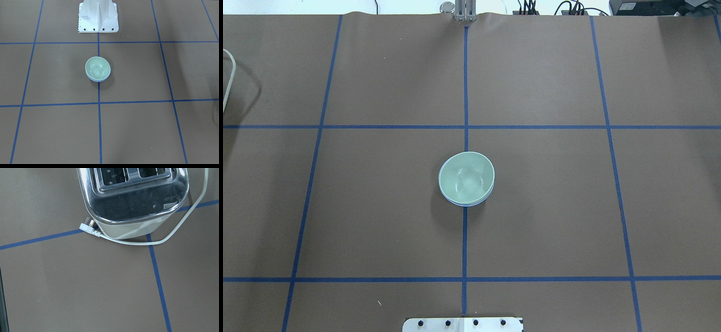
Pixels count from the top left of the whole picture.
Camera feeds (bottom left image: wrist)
<question>Find the distance between point (10, 277) and the camera. Round it.</question>
<answer>~0.42 m</answer>
<question>How far is point (35, 261) from me, looking through this camera? Round it.</question>
<answer>~0.42 m</answer>
<question>What's the distance to point (210, 218) from the camera position? Round it.</question>
<answer>~0.39 m</answer>
